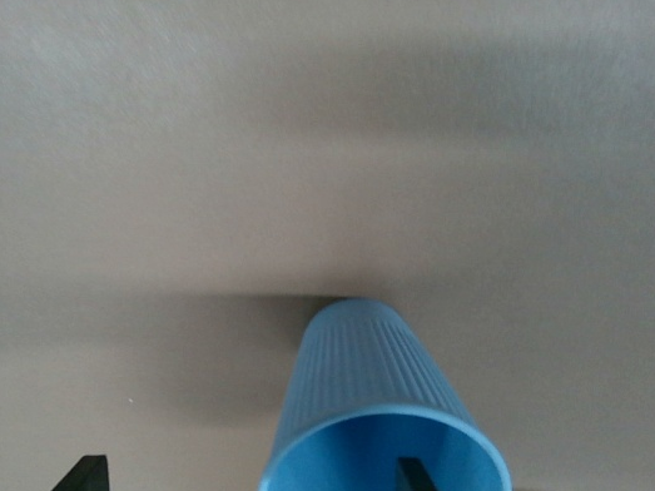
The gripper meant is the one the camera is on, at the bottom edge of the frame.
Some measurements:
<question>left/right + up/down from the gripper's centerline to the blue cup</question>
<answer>3.6 cm right, 3.5 cm up.</answer>
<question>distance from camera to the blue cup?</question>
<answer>14.1 cm.</answer>
